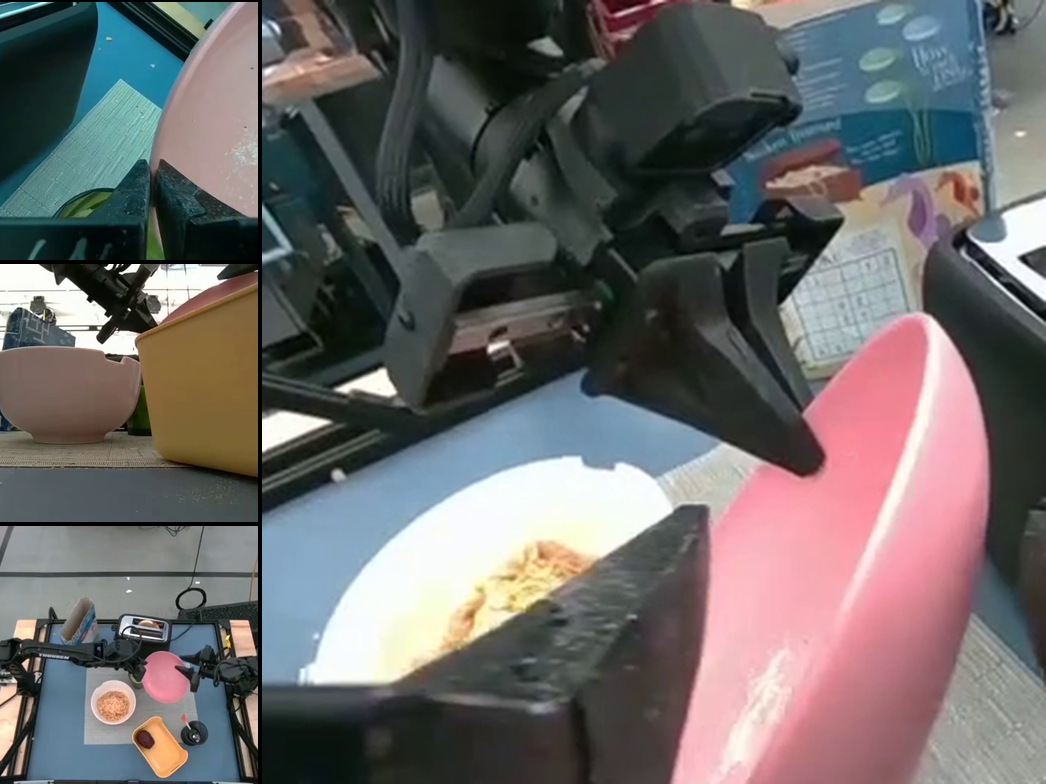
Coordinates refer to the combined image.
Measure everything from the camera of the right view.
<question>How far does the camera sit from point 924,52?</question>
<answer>42.6 cm</answer>
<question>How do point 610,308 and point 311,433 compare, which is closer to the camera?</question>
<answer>point 610,308</answer>
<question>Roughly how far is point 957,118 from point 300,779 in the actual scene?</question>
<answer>49.6 cm</answer>
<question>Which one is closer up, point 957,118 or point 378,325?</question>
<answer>point 957,118</answer>
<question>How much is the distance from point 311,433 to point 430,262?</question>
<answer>59.6 cm</answer>
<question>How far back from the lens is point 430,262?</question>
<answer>19.0 cm</answer>
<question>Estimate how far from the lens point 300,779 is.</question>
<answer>3.9 cm</answer>
